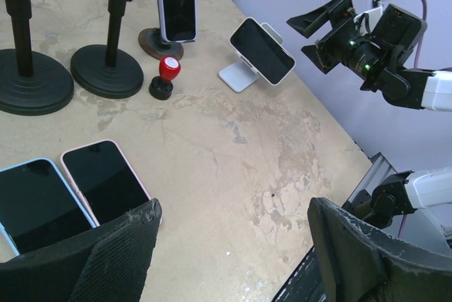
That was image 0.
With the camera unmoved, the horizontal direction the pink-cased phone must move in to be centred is right.
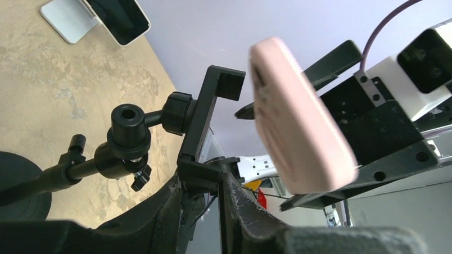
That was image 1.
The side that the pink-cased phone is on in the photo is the right.
